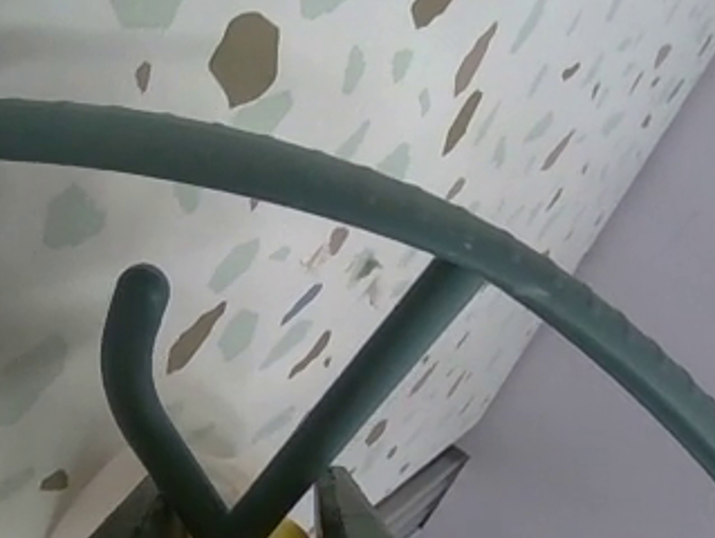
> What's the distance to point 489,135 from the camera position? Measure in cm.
28.4 cm
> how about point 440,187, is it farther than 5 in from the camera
yes
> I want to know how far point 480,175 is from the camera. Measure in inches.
11.8 in
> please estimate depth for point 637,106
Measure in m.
0.434 m
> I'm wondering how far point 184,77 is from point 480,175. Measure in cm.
17.0 cm
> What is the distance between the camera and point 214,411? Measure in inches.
9.2 in
